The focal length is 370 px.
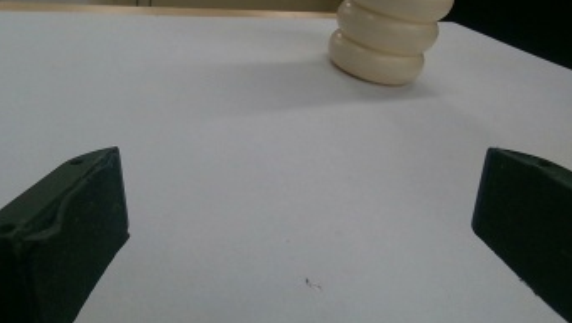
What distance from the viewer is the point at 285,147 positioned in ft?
0.83

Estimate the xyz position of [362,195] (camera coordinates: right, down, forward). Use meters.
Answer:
(0.046, 0.021, 0.228)

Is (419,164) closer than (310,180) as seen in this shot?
No

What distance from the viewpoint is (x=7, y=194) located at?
6.40 inches

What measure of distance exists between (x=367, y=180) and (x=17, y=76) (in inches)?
10.12

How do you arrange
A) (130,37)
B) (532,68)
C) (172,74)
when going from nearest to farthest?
(172,74)
(130,37)
(532,68)

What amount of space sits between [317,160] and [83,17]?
30.0 centimetres

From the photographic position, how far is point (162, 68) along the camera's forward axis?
30.9 centimetres

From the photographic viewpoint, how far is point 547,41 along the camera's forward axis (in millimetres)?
1174

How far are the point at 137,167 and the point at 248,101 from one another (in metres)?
0.12

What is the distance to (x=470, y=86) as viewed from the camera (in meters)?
0.44

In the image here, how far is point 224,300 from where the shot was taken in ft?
0.49

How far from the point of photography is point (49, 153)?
19.3 centimetres

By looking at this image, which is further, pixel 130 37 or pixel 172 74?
pixel 130 37

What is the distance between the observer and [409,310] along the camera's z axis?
16.8 centimetres

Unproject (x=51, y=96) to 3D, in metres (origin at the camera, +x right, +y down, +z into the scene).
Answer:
(-0.161, -0.044, 0.237)

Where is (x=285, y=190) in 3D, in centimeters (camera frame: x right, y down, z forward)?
(-0.1, 1.7, 21.4)

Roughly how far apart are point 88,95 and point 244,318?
0.645ft

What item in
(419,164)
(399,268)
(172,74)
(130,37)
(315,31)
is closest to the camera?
(399,268)

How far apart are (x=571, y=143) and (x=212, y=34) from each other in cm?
37.8

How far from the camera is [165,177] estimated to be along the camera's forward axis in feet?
0.65

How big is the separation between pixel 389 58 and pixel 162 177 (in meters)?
0.26
